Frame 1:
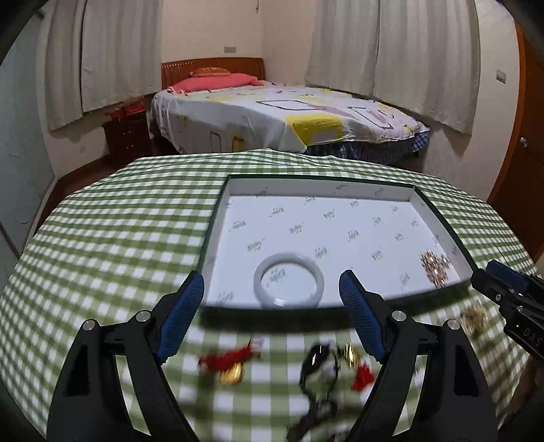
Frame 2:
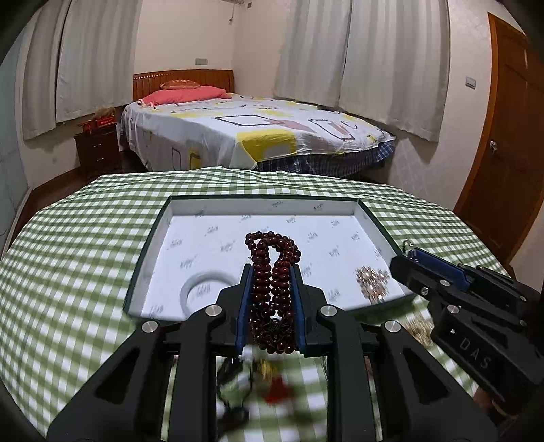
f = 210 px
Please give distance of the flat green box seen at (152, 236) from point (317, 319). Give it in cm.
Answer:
23.7
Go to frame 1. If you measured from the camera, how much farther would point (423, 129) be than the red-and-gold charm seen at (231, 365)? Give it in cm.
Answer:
100.2
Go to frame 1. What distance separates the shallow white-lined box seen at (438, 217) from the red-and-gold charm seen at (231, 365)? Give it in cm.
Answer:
33.9
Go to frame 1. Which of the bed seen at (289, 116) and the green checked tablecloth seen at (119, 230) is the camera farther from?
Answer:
bed
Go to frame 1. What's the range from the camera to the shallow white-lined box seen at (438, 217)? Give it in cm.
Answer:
25.5
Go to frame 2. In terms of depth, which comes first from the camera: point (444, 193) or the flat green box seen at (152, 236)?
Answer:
flat green box seen at (152, 236)
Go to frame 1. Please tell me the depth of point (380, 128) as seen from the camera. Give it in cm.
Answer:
79.8
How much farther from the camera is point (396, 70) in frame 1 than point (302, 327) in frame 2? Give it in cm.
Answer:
105.4
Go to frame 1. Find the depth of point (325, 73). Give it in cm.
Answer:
164.2
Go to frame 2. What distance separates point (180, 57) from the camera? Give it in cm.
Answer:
177.7
